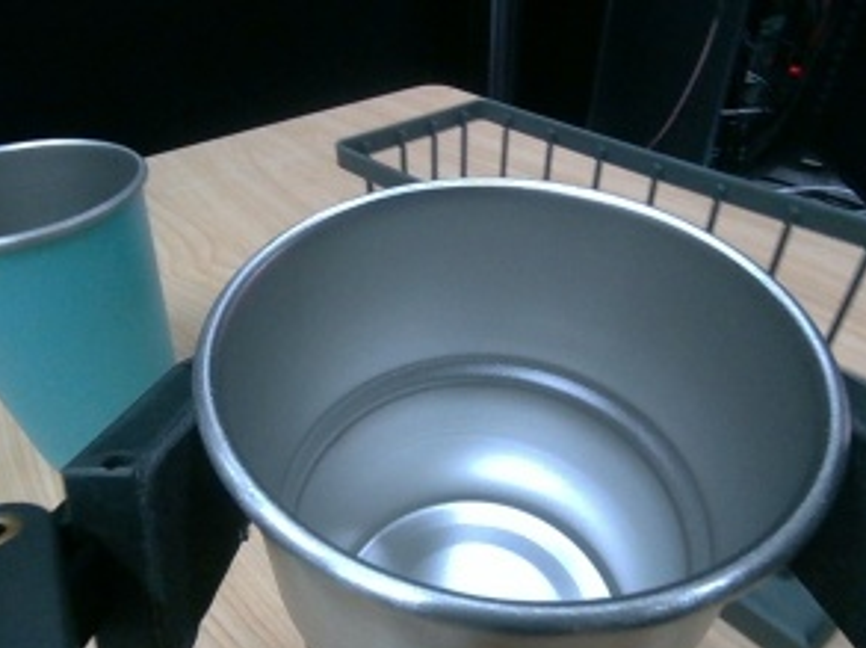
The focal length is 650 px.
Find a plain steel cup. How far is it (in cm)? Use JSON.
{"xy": [521, 397], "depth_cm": 12.7}
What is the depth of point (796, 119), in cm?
184.8
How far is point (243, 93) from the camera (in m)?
1.16
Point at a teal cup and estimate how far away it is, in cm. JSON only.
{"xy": [54, 285], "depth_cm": 19.9}
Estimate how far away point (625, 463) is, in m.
0.12
